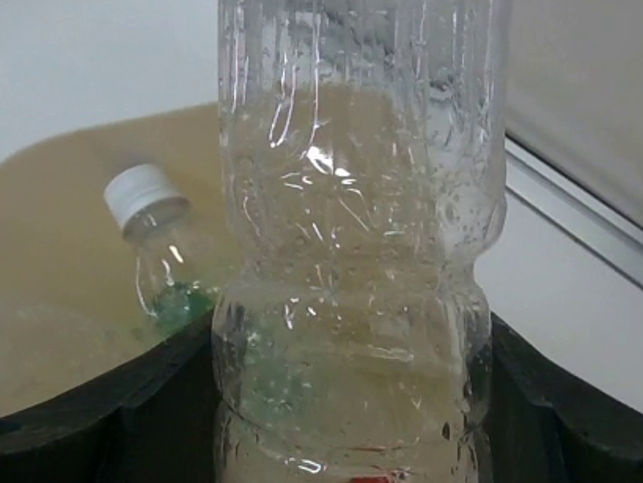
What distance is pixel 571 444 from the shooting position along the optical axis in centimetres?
6.8

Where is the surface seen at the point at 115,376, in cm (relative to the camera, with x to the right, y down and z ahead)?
(-3.2, 2.1, 10.1)

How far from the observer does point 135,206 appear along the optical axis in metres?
0.276

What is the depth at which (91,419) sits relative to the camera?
8.1 centimetres

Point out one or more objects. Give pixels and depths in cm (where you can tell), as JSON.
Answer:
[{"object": "clear plastic bottle", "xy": [356, 227]}, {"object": "white-capped bottle", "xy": [153, 236], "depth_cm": 27.7}]

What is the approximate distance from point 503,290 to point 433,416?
37.3 cm

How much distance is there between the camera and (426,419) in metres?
0.115

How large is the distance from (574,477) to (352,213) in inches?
3.03

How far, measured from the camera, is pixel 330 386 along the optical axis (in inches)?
4.63

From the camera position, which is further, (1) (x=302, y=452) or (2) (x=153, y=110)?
(2) (x=153, y=110)

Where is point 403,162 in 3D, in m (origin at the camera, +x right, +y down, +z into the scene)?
(0.018, -0.017, 0.133)

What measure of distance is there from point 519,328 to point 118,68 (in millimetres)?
525

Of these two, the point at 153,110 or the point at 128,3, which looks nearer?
the point at 153,110

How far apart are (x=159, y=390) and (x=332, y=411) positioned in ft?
0.118

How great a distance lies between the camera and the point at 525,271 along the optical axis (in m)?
0.472

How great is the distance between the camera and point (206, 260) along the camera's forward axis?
273 millimetres

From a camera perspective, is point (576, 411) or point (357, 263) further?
point (357, 263)

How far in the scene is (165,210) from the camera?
0.275 m
